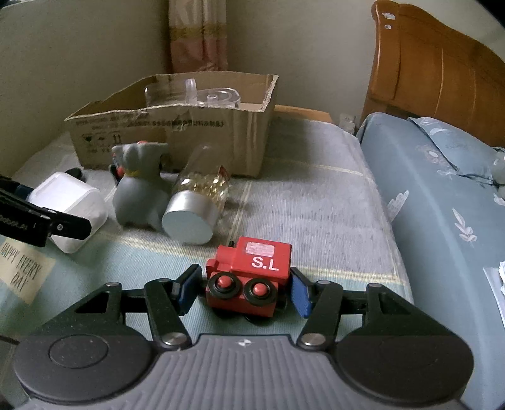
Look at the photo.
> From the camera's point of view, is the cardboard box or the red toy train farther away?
cardboard box
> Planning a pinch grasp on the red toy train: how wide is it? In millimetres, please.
45
